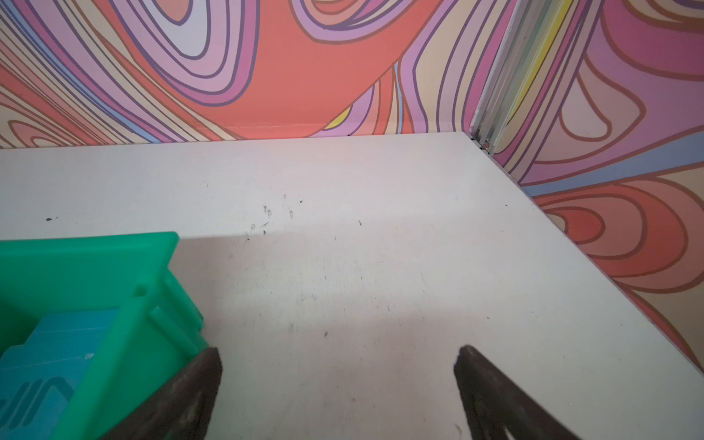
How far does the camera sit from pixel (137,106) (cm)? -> 37.3
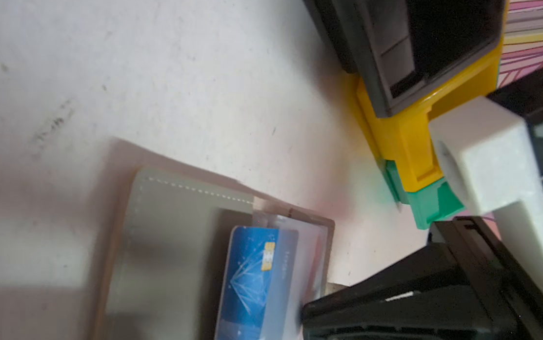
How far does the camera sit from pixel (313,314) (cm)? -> 17.4
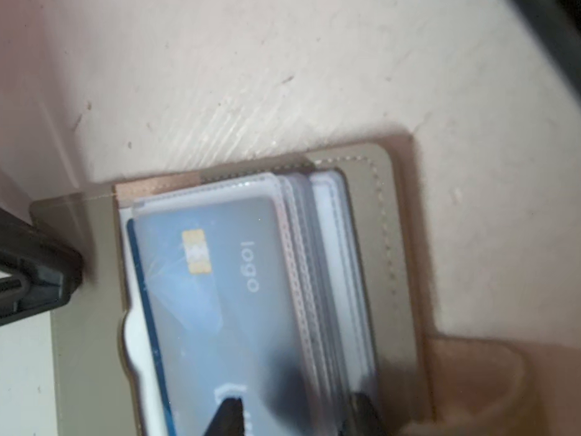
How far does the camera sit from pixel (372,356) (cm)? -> 9.6
